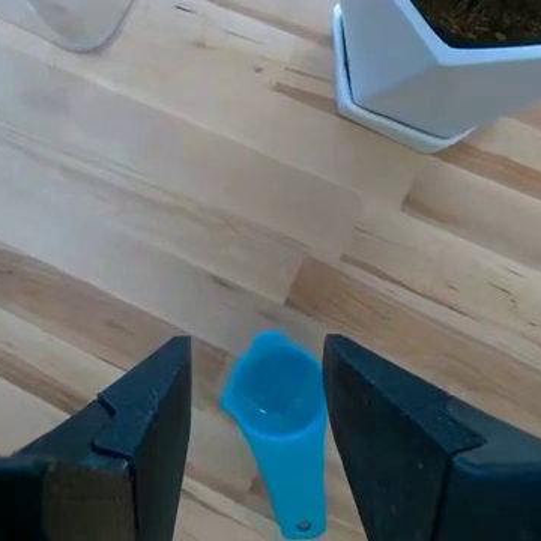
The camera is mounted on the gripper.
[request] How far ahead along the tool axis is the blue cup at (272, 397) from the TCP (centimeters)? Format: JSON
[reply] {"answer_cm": 17.1}
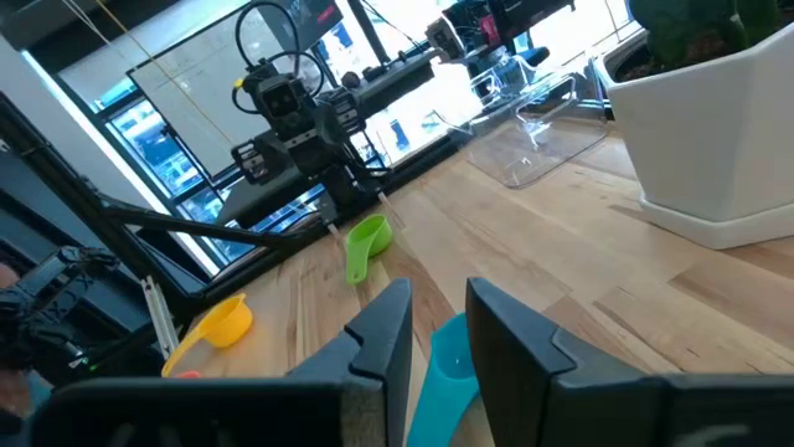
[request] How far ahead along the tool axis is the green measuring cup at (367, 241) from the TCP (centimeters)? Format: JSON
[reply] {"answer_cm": 39.7}
